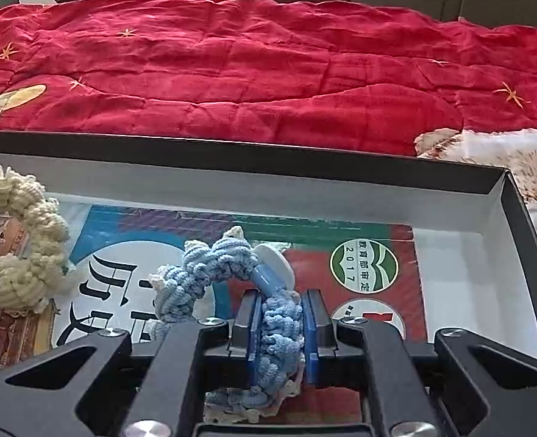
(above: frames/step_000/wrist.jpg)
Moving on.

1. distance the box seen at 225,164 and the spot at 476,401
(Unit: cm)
roughly 16.3 centimetres
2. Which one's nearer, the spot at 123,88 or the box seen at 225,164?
the box seen at 225,164
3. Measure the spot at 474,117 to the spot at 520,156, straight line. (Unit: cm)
roughly 5.2 centimetres
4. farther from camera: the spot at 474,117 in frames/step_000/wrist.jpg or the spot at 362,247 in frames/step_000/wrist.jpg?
the spot at 474,117 in frames/step_000/wrist.jpg
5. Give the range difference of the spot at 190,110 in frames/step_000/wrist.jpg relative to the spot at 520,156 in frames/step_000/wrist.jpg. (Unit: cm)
roughly 4.2 centimetres
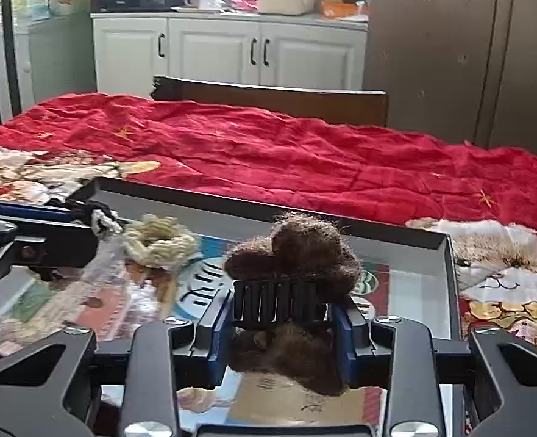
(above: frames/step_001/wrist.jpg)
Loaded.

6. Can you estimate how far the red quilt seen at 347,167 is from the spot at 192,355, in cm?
roughly 44.8 centimetres
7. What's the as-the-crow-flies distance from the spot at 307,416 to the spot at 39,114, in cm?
roughly 63.8 centimetres
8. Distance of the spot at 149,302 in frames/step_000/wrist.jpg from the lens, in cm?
roughly 18.0 centimetres
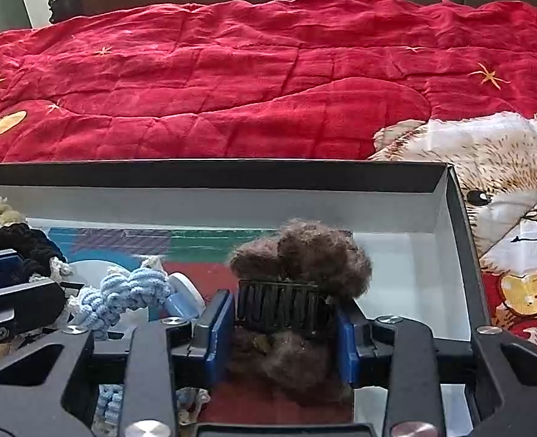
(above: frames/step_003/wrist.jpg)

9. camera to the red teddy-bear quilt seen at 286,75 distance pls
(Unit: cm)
roughly 32.3 centimetres
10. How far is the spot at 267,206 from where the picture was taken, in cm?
roughly 20.4 centimetres
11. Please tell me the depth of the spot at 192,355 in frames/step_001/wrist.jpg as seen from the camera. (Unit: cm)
roughly 9.3 centimetres
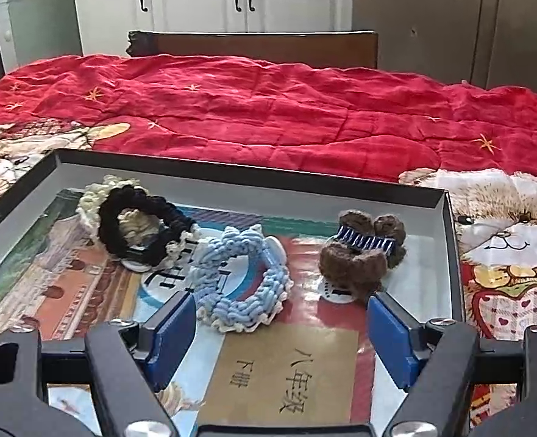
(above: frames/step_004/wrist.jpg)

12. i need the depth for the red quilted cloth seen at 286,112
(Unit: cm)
roughly 47.3 centimetres
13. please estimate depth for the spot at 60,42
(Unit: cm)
roughly 203.1 centimetres
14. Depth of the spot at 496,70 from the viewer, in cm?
roughly 121.4 centimetres
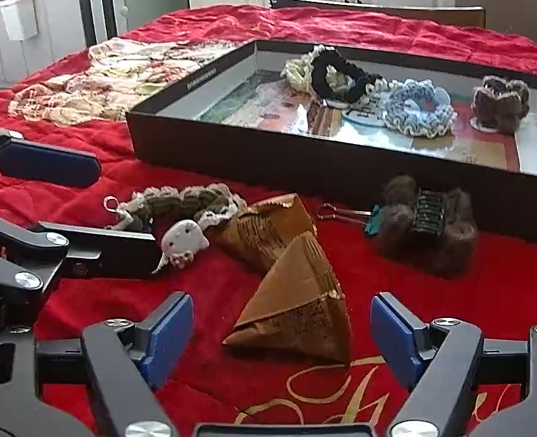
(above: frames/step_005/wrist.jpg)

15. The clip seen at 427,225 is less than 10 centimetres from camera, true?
no
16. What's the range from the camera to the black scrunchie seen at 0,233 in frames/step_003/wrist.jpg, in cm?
roughly 18.4 centimetres
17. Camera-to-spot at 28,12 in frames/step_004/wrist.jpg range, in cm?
roughly 180.4 centimetres
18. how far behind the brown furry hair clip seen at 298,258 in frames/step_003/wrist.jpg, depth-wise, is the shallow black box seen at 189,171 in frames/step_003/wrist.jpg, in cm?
roughly 7.8 centimetres
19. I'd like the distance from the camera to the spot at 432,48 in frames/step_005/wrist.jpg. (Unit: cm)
roughly 53.5 centimetres
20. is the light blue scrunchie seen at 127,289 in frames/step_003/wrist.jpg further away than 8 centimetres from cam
yes
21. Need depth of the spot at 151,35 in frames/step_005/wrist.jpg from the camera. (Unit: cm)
roughly 67.7 centimetres
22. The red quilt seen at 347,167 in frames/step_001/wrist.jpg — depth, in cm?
roughly 51.9 centimetres
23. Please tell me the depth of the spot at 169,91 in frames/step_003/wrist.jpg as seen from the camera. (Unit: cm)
roughly 32.9 centimetres
